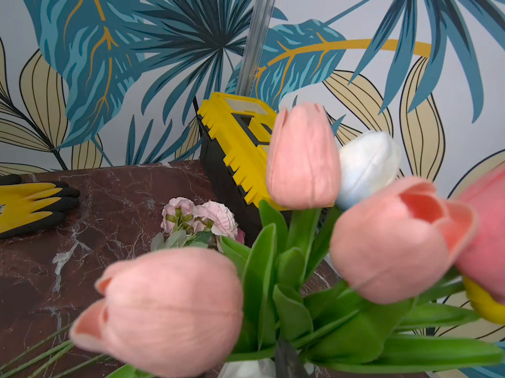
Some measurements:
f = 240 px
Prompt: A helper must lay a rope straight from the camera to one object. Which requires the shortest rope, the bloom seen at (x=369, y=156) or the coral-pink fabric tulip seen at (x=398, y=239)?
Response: the coral-pink fabric tulip

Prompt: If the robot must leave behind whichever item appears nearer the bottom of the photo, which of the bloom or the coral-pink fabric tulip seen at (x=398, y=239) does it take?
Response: the bloom

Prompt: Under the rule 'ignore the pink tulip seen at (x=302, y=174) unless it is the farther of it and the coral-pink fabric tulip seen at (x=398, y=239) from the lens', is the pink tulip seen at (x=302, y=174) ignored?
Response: no

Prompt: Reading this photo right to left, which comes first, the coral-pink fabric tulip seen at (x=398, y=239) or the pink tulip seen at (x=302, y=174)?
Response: the coral-pink fabric tulip

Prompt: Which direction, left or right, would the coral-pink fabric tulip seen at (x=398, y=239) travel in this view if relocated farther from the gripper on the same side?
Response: right

